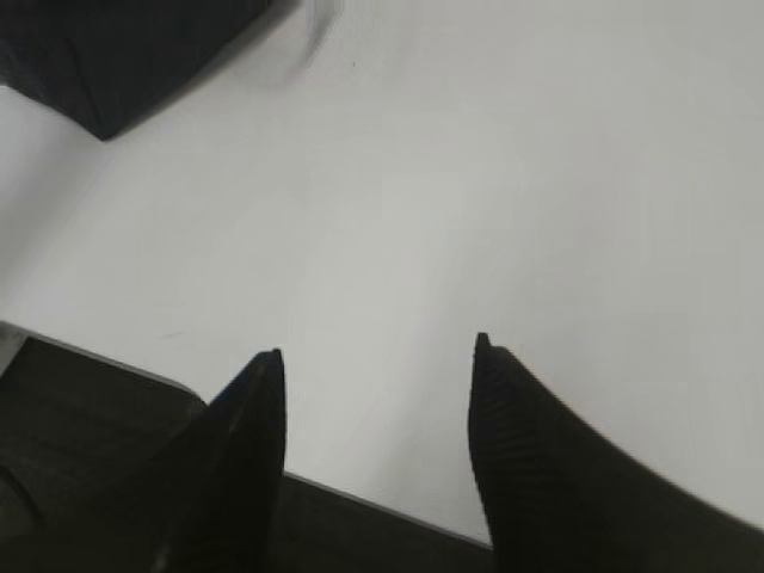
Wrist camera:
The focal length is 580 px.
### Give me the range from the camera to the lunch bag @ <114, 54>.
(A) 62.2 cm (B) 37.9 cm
B

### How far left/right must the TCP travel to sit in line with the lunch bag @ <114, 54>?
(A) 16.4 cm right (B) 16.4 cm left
B

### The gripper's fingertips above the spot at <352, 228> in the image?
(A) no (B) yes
A

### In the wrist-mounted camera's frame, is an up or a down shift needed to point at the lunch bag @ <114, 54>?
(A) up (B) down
A

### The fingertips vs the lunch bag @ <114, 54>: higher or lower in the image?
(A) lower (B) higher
A

